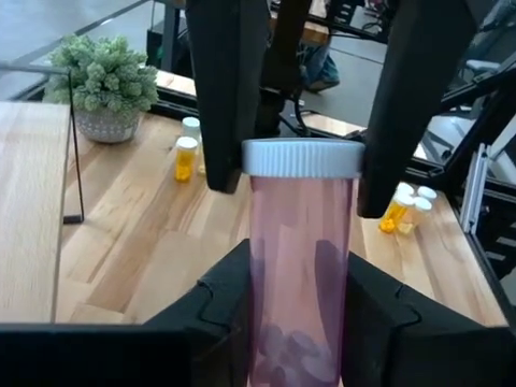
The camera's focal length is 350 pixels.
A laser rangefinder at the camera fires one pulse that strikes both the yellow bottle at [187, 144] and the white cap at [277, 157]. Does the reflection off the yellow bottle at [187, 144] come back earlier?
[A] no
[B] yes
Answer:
[A] no
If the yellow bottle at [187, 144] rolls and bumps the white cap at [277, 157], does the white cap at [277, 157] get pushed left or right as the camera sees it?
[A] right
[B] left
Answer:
[A] right
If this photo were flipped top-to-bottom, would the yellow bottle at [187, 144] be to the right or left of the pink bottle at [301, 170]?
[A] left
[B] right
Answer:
[A] left
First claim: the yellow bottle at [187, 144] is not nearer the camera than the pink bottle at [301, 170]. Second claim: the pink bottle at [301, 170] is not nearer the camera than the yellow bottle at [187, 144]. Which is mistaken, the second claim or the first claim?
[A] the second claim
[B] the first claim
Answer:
[A] the second claim
